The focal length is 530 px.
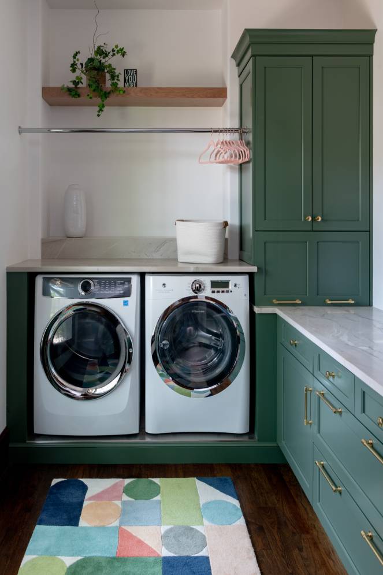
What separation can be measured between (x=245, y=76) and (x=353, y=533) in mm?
2410

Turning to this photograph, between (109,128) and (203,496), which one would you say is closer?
(203,496)

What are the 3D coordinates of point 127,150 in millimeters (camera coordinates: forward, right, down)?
(3590, -428, -923)

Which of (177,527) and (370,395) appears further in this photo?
(177,527)

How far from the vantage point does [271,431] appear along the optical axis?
2.90m

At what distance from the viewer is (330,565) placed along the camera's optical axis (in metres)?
2.01

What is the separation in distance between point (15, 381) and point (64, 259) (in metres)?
0.89

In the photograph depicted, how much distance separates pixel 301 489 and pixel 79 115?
2669 millimetres

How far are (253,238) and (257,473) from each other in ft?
4.06

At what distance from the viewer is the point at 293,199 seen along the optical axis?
2.84 meters

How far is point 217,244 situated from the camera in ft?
9.80

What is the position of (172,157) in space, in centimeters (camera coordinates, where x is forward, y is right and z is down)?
(360, -13, -88)

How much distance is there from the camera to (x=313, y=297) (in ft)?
9.43

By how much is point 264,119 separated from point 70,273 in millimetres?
1324

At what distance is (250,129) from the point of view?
2.88 metres

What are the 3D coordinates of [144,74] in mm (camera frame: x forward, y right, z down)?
(3561, -317, -1422)

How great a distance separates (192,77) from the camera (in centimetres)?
358

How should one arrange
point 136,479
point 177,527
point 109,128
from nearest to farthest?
1. point 177,527
2. point 136,479
3. point 109,128

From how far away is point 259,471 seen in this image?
281 cm

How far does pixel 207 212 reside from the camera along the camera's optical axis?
11.9ft

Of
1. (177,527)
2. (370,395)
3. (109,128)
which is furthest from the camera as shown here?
(109,128)

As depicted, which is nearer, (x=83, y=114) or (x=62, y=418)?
(x=62, y=418)

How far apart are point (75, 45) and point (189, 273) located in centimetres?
184
